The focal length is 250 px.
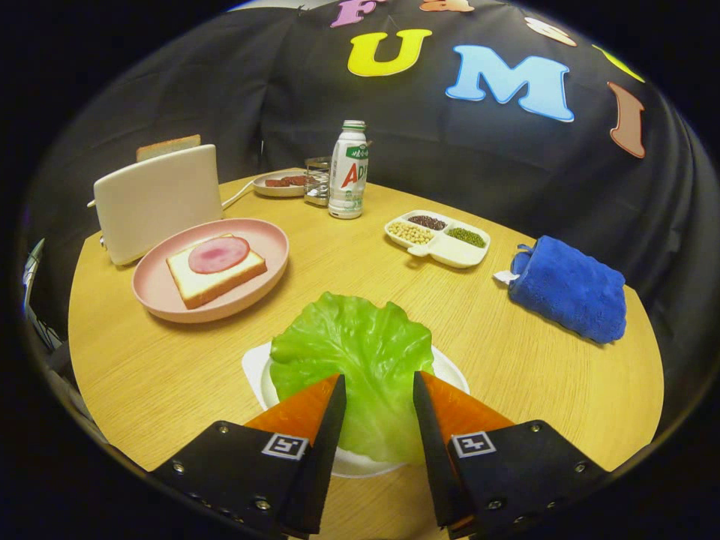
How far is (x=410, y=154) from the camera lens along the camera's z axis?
61.9cm

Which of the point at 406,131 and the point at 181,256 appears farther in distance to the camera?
the point at 406,131

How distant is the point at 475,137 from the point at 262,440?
0.739m

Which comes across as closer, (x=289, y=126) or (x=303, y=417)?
(x=303, y=417)

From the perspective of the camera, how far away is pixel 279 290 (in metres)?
0.268

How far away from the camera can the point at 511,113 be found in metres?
0.412

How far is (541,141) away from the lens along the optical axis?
42.5 cm

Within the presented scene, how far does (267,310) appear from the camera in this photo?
0.241 metres

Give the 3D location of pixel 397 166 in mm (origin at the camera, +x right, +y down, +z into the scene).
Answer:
(104, -352, 658)

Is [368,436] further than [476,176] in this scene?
No

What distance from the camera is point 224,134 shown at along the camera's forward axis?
773mm

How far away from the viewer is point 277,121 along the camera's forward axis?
2.217 ft

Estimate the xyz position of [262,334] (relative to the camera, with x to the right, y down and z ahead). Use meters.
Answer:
(-0.094, 0.069, 0.214)

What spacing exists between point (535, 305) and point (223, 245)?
411 millimetres

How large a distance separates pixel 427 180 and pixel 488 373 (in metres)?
0.619

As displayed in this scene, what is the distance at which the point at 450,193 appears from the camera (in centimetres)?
63.4

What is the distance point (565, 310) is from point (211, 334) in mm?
410

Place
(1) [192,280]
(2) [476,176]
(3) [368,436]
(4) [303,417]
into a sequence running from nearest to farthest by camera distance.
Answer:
(4) [303,417]
(3) [368,436]
(1) [192,280]
(2) [476,176]

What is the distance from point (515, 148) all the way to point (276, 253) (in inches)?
25.43

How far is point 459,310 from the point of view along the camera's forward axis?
0.261m

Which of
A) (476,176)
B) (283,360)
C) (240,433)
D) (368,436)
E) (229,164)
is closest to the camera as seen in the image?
(240,433)

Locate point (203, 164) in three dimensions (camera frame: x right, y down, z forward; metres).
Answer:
(-0.280, -0.214, 0.329)

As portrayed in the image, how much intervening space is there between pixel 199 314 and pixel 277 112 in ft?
2.711
